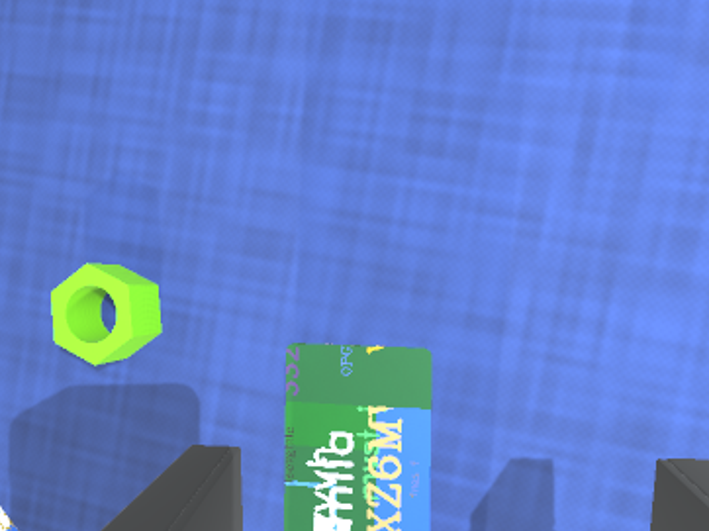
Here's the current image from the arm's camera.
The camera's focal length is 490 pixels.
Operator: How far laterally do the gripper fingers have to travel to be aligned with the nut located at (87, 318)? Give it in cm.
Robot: 13.1 left
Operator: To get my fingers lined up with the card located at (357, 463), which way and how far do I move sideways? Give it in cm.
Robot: 2.6 left
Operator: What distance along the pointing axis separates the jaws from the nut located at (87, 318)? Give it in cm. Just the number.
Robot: 7.6
